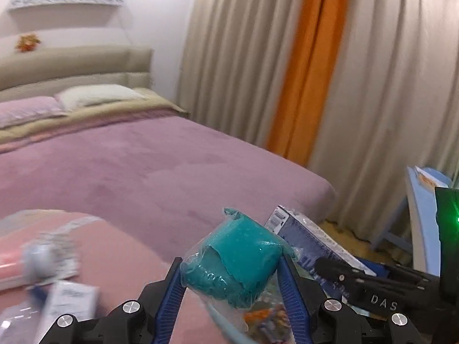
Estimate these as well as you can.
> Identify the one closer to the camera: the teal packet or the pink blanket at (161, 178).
teal packet
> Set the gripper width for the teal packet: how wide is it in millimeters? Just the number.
40
